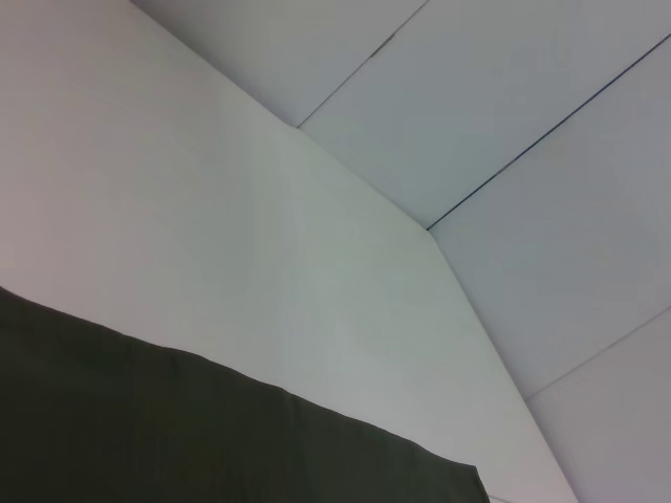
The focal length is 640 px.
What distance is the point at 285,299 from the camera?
57.5cm

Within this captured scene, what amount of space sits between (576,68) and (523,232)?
26.6 cm

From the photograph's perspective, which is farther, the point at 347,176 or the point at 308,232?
the point at 347,176

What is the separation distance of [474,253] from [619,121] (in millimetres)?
305

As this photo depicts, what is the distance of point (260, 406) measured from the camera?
43.9 centimetres

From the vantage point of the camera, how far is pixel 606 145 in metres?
1.01

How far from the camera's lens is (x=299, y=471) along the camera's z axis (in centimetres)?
42.8

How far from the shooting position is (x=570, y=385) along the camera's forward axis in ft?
3.03

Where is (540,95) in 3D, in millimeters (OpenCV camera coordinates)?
(337, -253, 1023)

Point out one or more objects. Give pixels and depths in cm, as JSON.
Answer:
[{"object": "shirt", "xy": [209, 430], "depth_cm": 38.4}]

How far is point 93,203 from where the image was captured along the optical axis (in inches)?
17.65

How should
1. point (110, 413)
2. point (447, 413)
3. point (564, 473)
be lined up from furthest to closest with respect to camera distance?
1. point (564, 473)
2. point (447, 413)
3. point (110, 413)

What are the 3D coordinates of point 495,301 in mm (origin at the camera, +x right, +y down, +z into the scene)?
(273, 76, 1050)

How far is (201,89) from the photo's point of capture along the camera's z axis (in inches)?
29.80

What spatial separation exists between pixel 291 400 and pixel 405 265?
492 mm

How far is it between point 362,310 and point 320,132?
0.38m

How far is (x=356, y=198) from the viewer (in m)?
0.97
